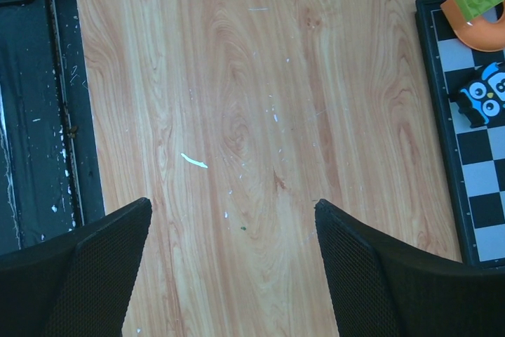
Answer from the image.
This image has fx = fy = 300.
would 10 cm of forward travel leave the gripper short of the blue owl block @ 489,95 Yep
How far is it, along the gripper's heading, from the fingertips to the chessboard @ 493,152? About 14.6 cm along the axis.
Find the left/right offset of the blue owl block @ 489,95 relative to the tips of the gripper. Estimate: 26.5 cm to the right.
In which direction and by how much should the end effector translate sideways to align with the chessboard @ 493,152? I'd say 28.3 cm to the right.
